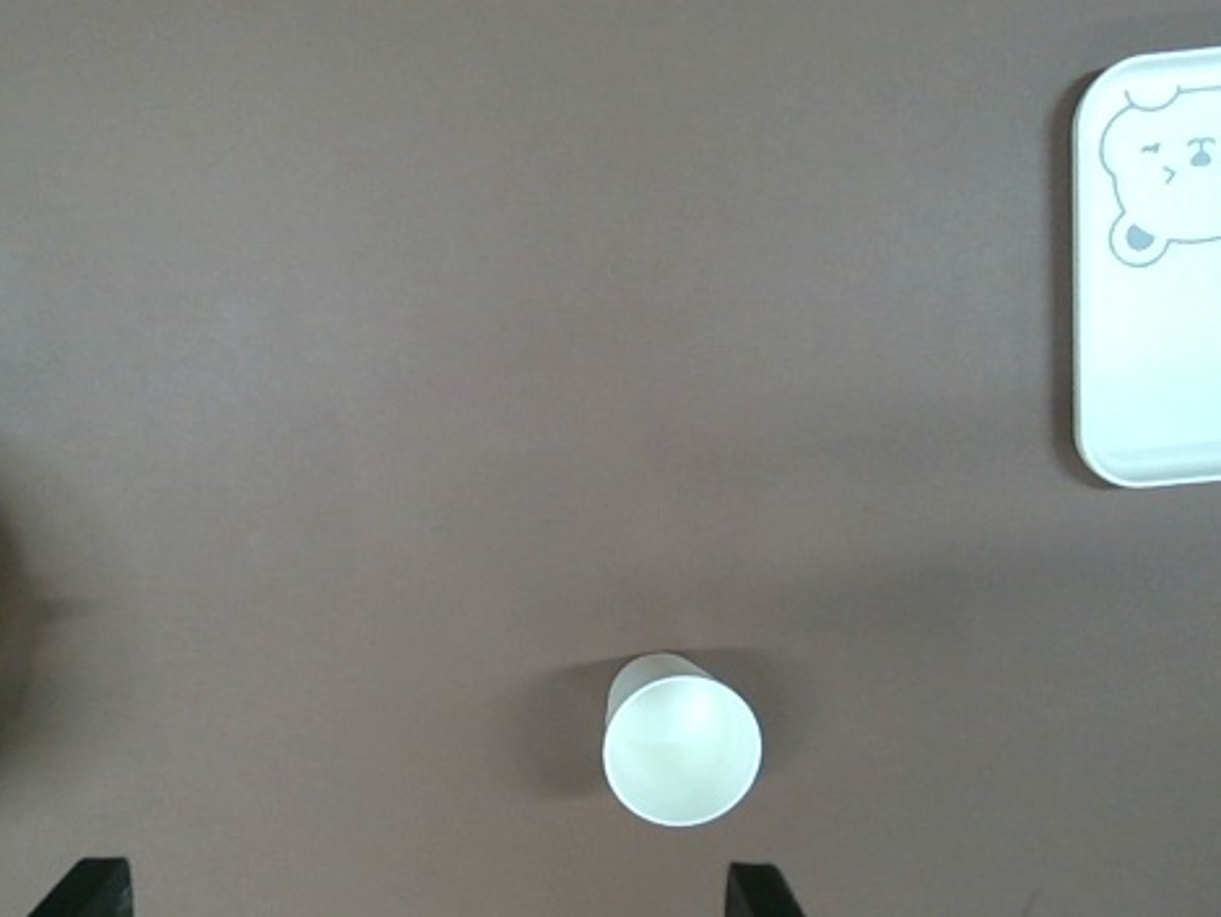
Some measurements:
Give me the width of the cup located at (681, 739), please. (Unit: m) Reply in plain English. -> The real-world width of the cup located at (681, 739) is close to 0.077 m.
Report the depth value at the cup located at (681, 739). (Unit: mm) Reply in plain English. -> The distance from the camera to the cup located at (681, 739) is 501 mm.
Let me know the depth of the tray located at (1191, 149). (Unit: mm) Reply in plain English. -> Relative to the camera, the tray located at (1191, 149) sits at a depth of 519 mm.
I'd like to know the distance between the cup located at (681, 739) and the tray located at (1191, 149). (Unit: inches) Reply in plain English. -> The distance of the cup located at (681, 739) from the tray located at (1191, 149) is about 15.9 in.
